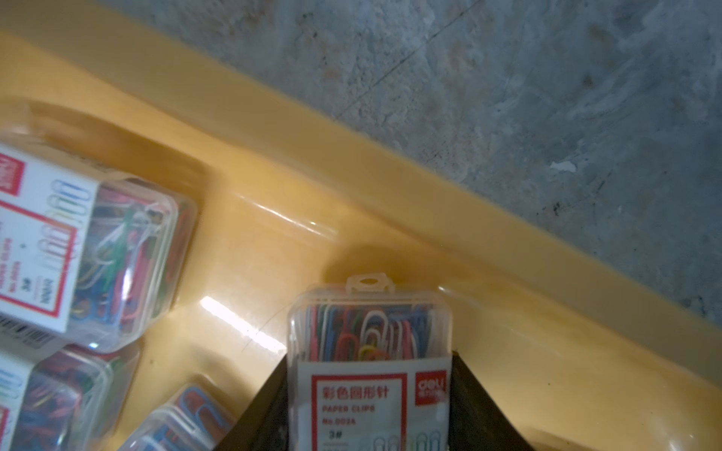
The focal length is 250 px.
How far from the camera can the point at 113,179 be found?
7.7 centimetres

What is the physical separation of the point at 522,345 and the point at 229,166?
14.2 centimetres

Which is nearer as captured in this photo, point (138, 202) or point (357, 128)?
point (138, 202)

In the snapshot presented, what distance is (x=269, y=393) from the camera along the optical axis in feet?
0.235

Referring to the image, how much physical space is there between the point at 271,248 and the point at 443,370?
0.243ft

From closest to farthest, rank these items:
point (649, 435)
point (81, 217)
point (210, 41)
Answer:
point (81, 217) → point (210, 41) → point (649, 435)

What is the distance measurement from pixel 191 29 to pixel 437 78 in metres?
0.098

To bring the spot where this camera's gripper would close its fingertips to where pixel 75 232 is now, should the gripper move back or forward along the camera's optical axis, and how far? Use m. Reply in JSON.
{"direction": "back", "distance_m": 0.019}

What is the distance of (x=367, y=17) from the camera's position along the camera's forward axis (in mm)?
100

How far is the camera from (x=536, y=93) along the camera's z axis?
10.6 centimetres

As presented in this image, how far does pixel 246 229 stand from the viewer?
10.2 cm

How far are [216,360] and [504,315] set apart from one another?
0.126 meters

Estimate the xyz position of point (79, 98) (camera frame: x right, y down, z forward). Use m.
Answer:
(-0.105, -0.042, 0.092)

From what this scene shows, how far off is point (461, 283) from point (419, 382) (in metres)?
0.049

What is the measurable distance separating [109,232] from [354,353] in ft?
0.272

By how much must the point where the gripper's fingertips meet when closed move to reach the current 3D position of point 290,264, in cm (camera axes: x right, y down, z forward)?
(-3.2, -3.5, 0.9)

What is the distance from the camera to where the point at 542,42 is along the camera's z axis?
0.104 metres

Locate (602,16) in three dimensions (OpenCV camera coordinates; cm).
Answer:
(9.7, -7.9, 10.4)

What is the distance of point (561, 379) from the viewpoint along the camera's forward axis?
4.58 inches

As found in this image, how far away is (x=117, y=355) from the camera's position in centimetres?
9.4

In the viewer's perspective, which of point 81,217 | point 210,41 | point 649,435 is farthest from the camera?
point 649,435

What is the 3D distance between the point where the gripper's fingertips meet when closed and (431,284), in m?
0.040

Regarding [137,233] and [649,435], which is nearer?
[137,233]

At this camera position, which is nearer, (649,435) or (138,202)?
(138,202)

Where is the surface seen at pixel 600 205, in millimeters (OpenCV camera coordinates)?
(105, -8, 114)

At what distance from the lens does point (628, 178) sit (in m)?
0.113

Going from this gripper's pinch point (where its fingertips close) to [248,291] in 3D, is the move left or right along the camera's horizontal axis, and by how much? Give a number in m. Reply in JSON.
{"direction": "left", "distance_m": 0.050}
